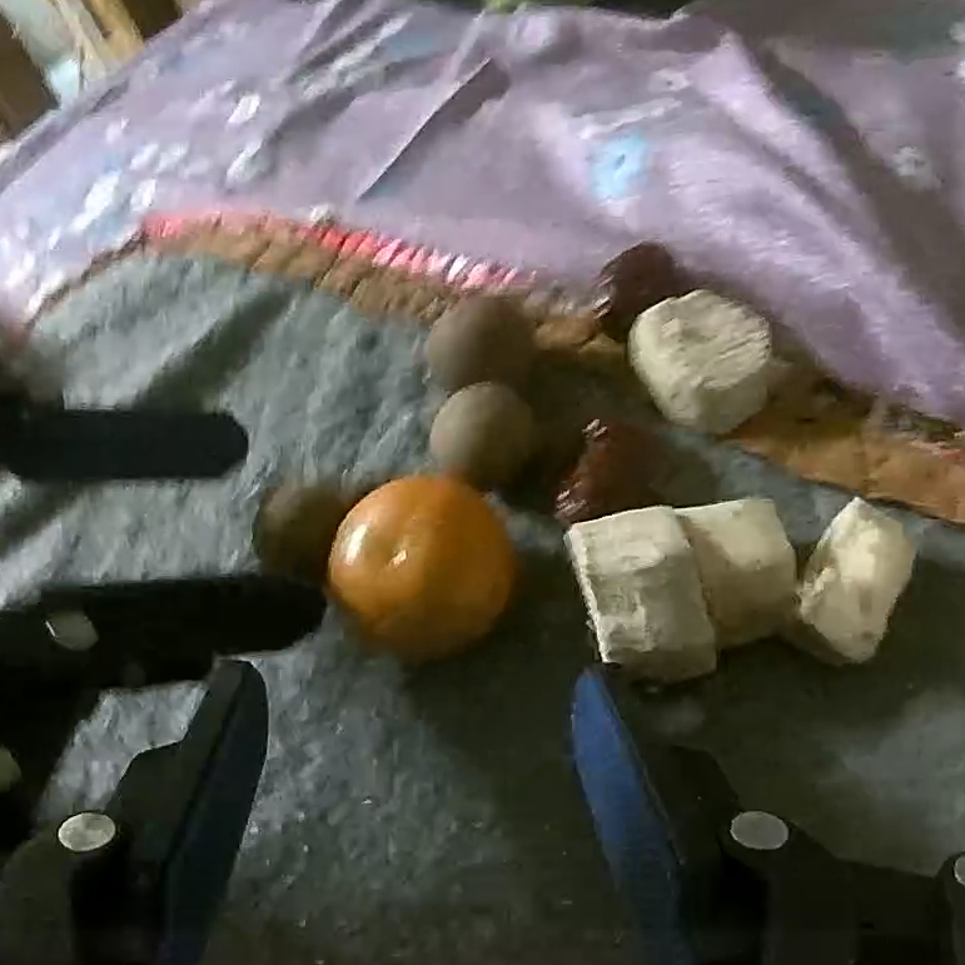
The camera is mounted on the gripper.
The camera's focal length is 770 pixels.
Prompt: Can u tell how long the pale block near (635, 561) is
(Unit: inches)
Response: 1 inch.

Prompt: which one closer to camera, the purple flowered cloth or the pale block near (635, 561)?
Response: The pale block.

